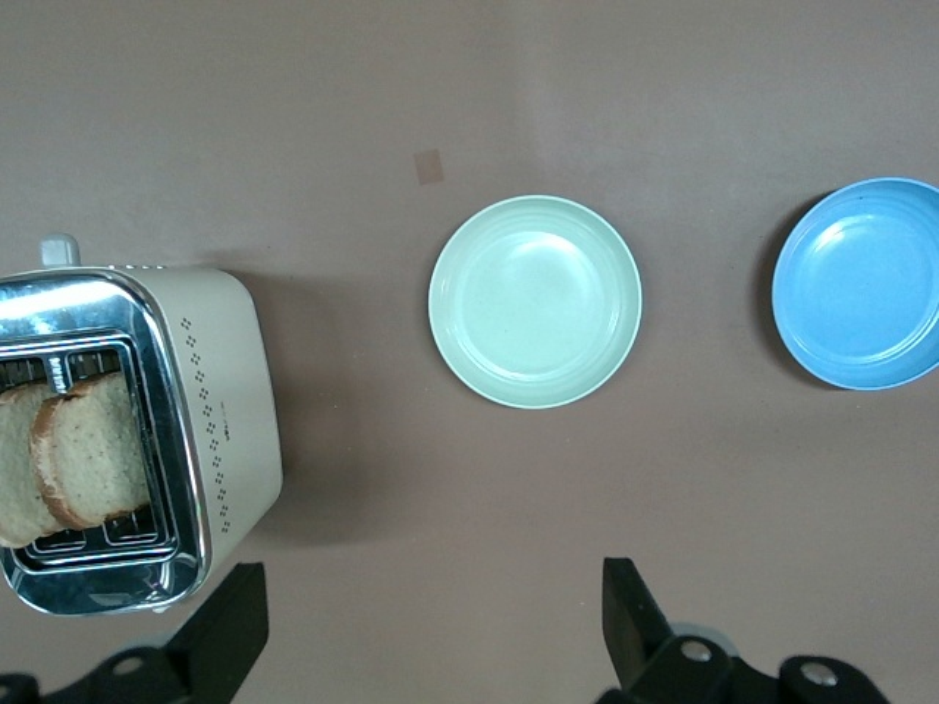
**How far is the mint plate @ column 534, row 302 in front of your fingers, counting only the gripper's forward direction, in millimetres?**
The mint plate @ column 534, row 302 is 392 millimetres ahead.

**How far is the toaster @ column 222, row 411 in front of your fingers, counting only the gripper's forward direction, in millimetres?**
The toaster @ column 222, row 411 is 277 millimetres ahead.

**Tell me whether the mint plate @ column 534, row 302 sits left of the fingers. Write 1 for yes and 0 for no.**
0

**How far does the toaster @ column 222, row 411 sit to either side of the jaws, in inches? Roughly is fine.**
It's 7 inches to the left.

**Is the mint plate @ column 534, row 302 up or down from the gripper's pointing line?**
You'd move up.

